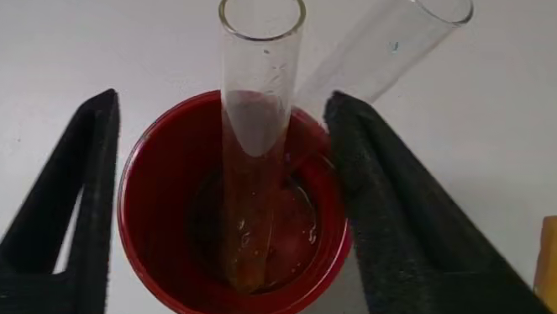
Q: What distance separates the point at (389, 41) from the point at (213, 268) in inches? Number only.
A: 6.5
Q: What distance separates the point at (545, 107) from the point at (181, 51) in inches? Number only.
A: 7.3
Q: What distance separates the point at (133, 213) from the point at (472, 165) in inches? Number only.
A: 6.7
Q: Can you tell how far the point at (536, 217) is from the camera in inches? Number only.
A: 10.9
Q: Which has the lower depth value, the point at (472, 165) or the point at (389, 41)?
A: point at (389, 41)
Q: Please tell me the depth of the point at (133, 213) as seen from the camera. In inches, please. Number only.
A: 7.6
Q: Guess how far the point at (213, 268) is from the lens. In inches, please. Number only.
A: 10.6
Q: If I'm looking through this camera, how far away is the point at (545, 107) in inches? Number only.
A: 11.3
